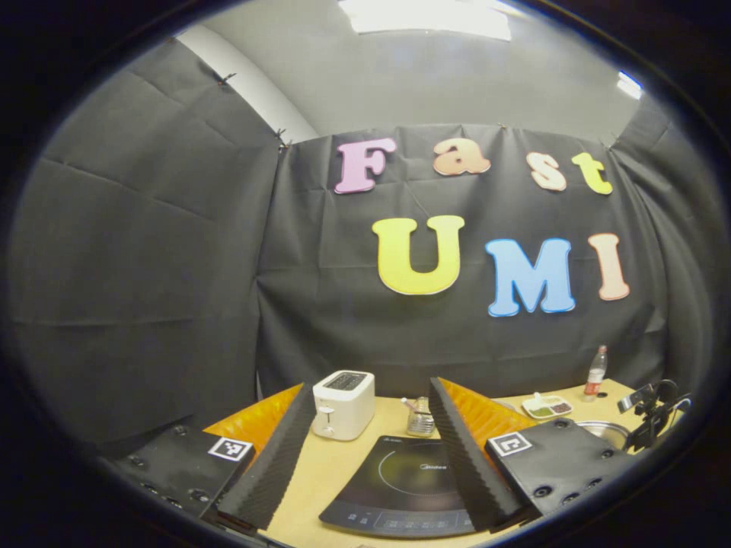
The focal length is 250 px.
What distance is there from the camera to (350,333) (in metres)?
0.897

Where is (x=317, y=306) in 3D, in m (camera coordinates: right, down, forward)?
(-0.190, 0.144, 0.935)

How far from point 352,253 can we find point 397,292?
247 mm

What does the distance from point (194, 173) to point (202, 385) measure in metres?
0.832

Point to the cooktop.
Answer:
(402,479)

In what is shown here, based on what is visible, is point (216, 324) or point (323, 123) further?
point (323, 123)

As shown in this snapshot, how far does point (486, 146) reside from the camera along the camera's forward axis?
0.925 m

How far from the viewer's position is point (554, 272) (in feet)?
2.417

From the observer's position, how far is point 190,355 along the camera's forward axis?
58.9 centimetres

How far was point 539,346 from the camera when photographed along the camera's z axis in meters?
0.698

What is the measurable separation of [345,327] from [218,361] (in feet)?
1.657

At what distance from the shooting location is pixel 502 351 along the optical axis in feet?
2.430

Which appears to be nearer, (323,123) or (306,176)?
(306,176)

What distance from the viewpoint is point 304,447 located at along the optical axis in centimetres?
46.3

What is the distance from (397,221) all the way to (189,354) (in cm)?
94.0

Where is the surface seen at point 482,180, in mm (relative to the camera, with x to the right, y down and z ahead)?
(502, -456, 889)

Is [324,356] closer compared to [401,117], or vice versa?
[324,356]

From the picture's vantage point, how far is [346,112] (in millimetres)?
2130
